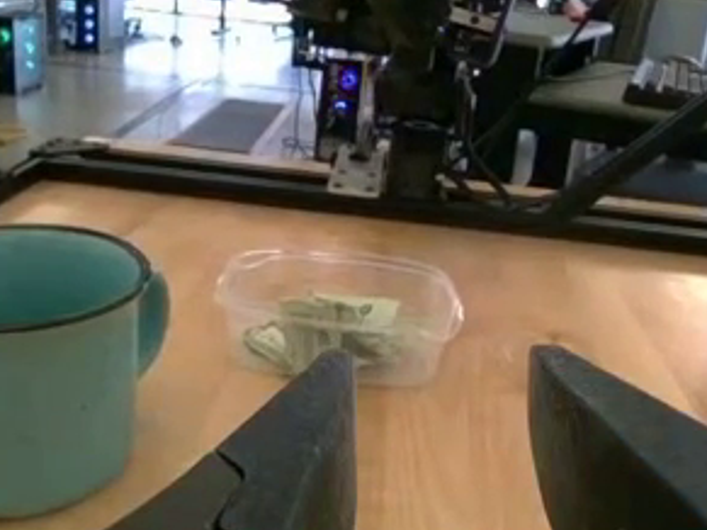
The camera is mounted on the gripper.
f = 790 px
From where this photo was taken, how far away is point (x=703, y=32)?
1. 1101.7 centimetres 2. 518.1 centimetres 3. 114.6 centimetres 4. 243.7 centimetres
4
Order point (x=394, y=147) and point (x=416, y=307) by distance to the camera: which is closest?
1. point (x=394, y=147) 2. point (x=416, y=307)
2
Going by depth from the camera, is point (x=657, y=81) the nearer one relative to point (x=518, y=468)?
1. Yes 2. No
2
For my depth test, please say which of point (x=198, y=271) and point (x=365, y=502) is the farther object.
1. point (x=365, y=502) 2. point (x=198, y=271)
2
